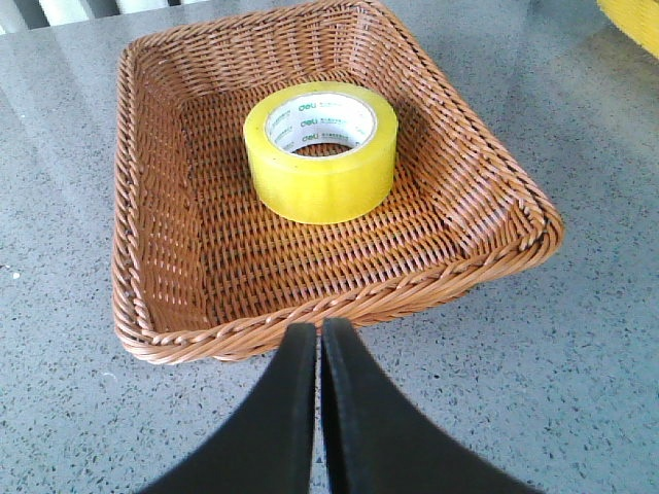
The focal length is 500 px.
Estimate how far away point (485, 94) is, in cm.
47.8
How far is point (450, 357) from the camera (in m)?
0.297
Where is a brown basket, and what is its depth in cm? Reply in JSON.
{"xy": [213, 273], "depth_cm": 33.3}
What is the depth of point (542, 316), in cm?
31.2
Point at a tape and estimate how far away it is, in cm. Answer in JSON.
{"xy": [337, 187], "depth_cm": 33.4}
